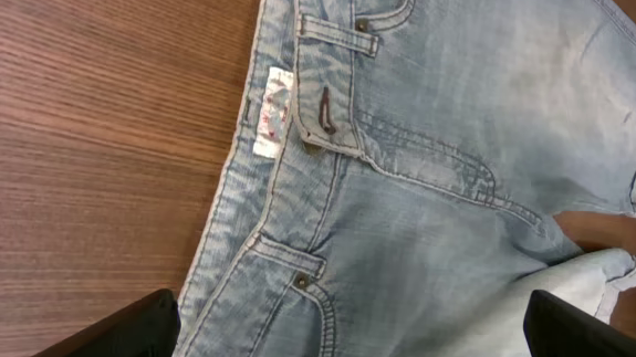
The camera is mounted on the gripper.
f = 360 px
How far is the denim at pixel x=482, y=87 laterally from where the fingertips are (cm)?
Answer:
10.7cm right
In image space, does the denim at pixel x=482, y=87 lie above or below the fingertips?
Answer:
above
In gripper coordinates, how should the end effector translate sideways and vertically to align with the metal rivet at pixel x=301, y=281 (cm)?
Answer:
3.4cm left, 9.1cm down
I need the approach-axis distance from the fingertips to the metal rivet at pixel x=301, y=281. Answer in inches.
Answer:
approximately 4.4in
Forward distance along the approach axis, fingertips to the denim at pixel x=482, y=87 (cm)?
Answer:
approximately 23.1cm
